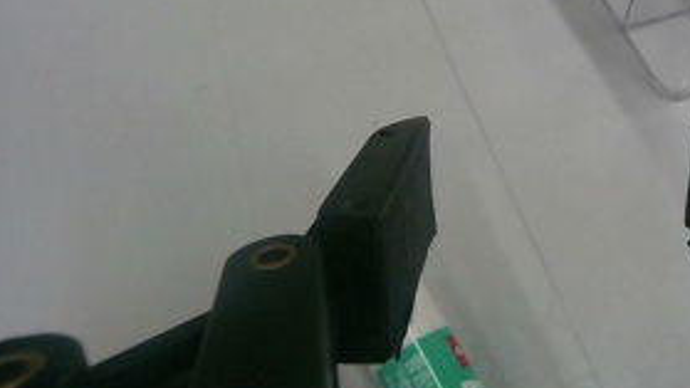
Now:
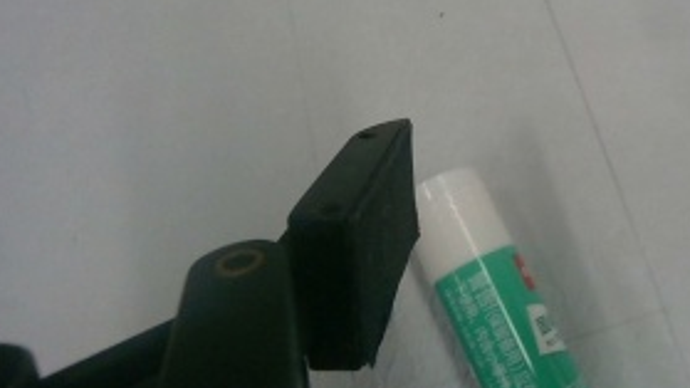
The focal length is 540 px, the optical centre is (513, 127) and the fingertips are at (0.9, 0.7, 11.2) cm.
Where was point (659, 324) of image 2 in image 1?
out of view
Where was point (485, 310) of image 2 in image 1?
out of view
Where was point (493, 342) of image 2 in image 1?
out of view
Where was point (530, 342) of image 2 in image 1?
out of view
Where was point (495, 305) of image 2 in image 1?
[432, 384]
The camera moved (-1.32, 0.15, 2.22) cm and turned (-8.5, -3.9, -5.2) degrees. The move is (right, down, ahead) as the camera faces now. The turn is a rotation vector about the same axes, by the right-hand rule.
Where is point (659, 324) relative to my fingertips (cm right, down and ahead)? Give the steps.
In image 1: out of view, so can't triangulate
Depth ≈ 16.0 cm
Right of the camera = (x - centre x) · depth / focal length = (659 - 513) · 16.0 / 540 = 4.3 cm
Down from the camera = (y - centre y) · depth / focal length = (324 - 127) · 16.0 / 540 = 5.8 cm
Offset = (right, down, depth) - fingertips = (4.3, 5.8, 16.0) - (0.9, 0.7, 11.2) = (3.4, 5.1, 4.8) cm
Would the fingertips close on that exact spot? no
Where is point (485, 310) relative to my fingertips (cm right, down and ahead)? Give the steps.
In image 1: out of view, so can't triangulate
Depth ≈ 13.6 cm
Right of the camera = (x - centre x) · depth / focal length = (485 - 513) · 13.6 / 540 = -0.7 cm
Down from the camera = (y - centre y) · depth / focal length = (310 - 127) · 13.6 / 540 = 4.6 cm
Offset = (right, down, depth) - fingertips = (-0.7, 4.6, 13.6) - (0.9, 0.7, 11.2) = (-1.6, 3.9, 2.4) cm
Would the fingertips close on that exact spot? no
